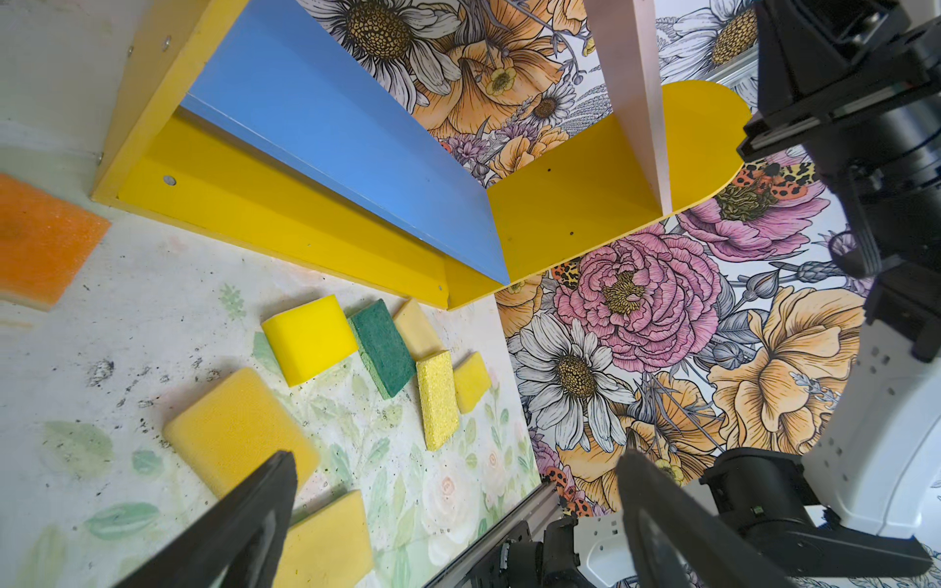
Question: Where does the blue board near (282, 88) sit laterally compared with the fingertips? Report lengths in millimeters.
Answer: Left 145 millimeters

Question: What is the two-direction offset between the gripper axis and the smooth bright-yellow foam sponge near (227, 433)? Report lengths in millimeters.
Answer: Left 183 millimeters and down 132 millimeters

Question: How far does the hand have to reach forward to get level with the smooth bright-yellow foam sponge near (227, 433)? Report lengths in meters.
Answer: Approximately 0.127 meters

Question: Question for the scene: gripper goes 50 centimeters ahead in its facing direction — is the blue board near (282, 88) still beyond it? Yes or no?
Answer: No

